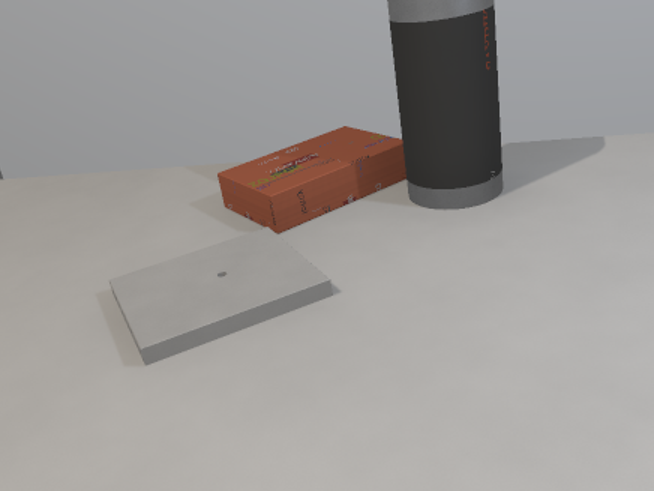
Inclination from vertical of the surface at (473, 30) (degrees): 0
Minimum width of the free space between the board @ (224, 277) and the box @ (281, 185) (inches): 0.4
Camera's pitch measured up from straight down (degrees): 64
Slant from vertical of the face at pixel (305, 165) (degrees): 90
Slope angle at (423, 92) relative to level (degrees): 90
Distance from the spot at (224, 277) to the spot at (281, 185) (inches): 3.9
